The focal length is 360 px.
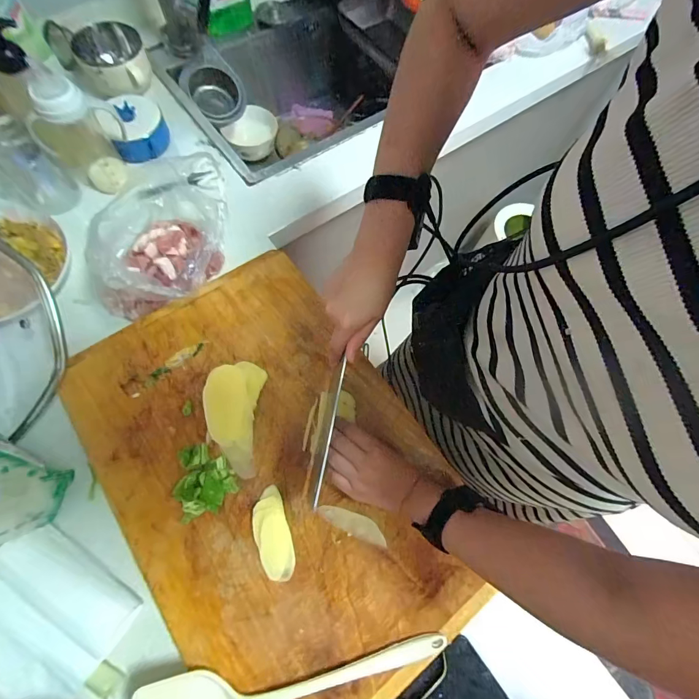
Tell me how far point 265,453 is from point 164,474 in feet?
0.412

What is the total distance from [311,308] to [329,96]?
30.06 inches

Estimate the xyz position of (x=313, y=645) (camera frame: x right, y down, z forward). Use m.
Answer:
(-0.040, 0.328, 0.397)

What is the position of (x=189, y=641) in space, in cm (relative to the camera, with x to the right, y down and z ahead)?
(-17.7, 32.3, 39.6)

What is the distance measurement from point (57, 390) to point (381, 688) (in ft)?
1.739

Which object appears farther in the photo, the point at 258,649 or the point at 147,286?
the point at 147,286

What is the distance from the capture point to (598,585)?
234 mm

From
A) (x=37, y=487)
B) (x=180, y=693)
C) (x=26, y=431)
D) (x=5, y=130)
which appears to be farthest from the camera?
(x=5, y=130)

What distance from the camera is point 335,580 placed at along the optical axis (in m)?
0.416

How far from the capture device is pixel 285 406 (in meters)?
0.485

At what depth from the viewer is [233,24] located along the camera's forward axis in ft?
2.442

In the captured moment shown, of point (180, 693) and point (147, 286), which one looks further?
point (147, 286)

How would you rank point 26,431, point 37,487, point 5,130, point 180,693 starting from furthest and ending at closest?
point 5,130
point 26,431
point 37,487
point 180,693

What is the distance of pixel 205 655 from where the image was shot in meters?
0.391

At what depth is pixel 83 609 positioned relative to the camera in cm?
40.0

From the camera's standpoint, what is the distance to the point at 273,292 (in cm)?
55.1

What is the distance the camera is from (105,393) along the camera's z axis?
18.80 inches

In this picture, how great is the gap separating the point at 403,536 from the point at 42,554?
0.421 meters

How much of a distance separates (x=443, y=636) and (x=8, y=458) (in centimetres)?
53.8

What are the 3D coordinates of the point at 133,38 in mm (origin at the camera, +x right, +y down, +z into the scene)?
(-386, -554, 639)

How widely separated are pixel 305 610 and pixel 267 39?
1.073 metres

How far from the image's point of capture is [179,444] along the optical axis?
458 mm
